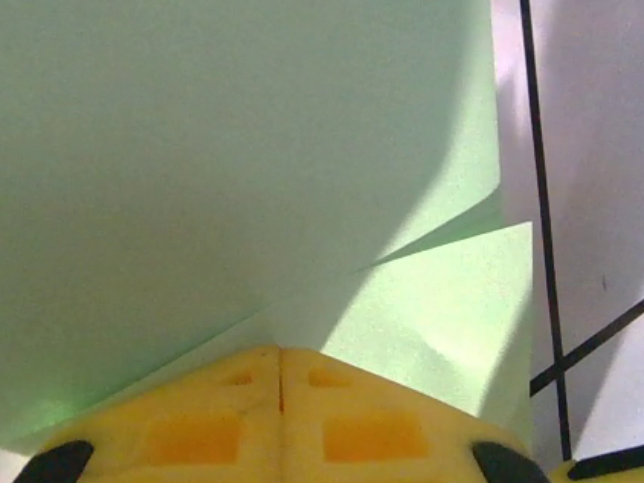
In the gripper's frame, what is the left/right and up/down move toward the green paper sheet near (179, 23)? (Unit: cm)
left: 1.3 cm and up: 5.1 cm
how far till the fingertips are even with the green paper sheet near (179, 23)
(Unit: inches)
0.6 in
